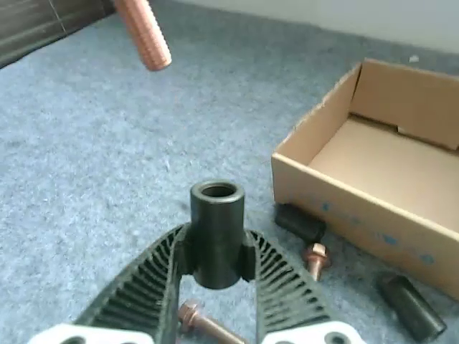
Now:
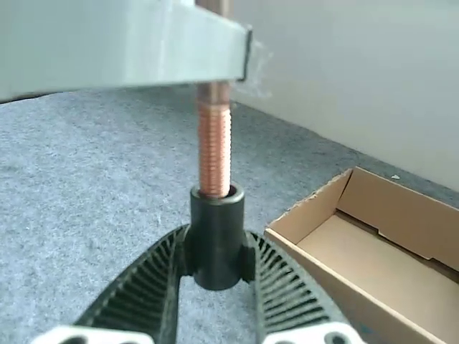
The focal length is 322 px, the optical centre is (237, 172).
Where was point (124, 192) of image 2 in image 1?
[128, 143]
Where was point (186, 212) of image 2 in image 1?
[193, 151]
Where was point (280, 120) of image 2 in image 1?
[276, 22]
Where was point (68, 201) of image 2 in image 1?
[76, 164]
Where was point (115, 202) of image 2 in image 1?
[122, 156]
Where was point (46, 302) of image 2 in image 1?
[79, 266]
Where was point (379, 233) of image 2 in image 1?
[399, 130]
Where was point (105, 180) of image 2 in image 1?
[106, 135]
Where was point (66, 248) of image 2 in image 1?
[85, 211]
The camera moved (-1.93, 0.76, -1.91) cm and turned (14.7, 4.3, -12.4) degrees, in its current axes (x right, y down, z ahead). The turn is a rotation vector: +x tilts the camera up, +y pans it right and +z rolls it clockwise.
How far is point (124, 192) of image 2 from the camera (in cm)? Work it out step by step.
Same point in image 1: (128, 143)
Lens distortion: small
Without the rotation = (128, 143) rotated by (-14.7, -4.3, 12.4) degrees = (100, 200)
Shift in x = 100 - 124 = -24 px
Pixels from centre = 100 - 237 = -137 px
Depth = (focal length * move right - pixels from centre * move ahead) / shift = (322 * (-1.93) - (-137) * (-1.91)) / (-24) = (-621.46 - 261.67) / (-24) = -883.13 / (-24) = 36.8 cm
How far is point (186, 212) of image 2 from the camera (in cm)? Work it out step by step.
Same point in image 1: (193, 151)
Lens distortion: small
Without the rotation = (193, 151) rotated by (-14.7, -4.3, 12.4) degrees = (164, 222)
Shift in x = 164 - 186 = -22 px
Pixels from centre = 164 - 237 = -73 px
Depth = (focal length * move right - pixels from centre * move ahead) / shift = (322 * (-1.93) - (-73) * (-1.91)) / (-22) = (-621.46 - 139.43) / (-22) = -760.89 / (-22) = 34.6 cm
